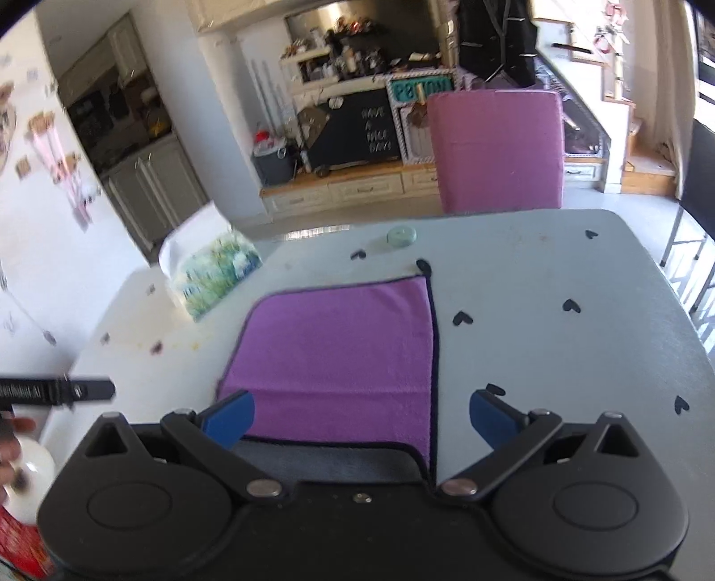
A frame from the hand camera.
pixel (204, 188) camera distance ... 7 ft.
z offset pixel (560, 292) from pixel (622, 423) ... 1 ft.
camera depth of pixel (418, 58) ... 5 ft.
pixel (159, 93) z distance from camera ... 5 ft.
